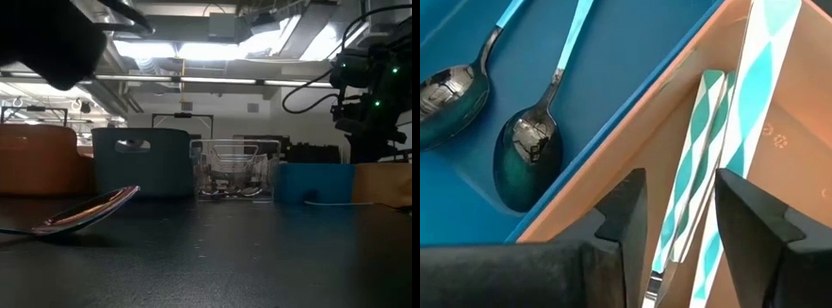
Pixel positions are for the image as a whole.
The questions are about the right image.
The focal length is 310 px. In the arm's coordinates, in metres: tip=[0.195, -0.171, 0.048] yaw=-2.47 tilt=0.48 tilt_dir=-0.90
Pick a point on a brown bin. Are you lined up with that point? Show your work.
Brown bin: at (823, 138)
Going straight down, the gripper lands at: (673, 187)
Gap right in the picture ≈ 0.080 m
Gap up in the picture ≈ 0.025 m
Picture right, in the arm's axes = (cos(yaw), sin(yaw)) = (cos(-2.47), sin(-2.47)) = (-0.783, -0.622)
Picture up, in the arm's axes = (-sin(yaw), cos(yaw)) = (0.622, -0.783)
Move = gap right × picture right + gap up × picture up = 0.080 × (-0.783, -0.622) + 0.025 × (0.622, -0.783) = (-0.047, -0.069) m
New position = tip + move = (0.195, -0.171) + (-0.047, -0.069) = (0.148, -0.240) m
Length of the move = √((-0.047)² + (-0.069)²) = 0.083 m
Lined up (within 0.02 m)? 0.083 ≥ 0.02, so no
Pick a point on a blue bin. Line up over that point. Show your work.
Blue bin: at (632, 25)
Going straight down, the gripper lands at: (673, 187)
Gap right in the picture ≈ -0.021 m
Gap up in the picture ≈ 0.087 m
Picture right, in the arm's axes = (cos(yaw), sin(yaw)) = (cos(-2.47), sin(-2.47)) = (-0.783, -0.622)
Picture up, in the arm's axes = (-sin(yaw), cos(yaw)) = (0.622, -0.783)
Move = gap right × picture right + gap up × picture up = -0.021 × (-0.783, -0.622) + 0.087 × (0.622, -0.783) = (0.071, -0.055) m
New position = tip + move = (0.195, -0.171) + (0.071, -0.055) = (0.266, -0.226) m
Length of the move = √(0.071² + (-0.055)²) = 0.090 m
Lined up before moving (within 0.02 m)? 0.090 ≥ 0.02, so no
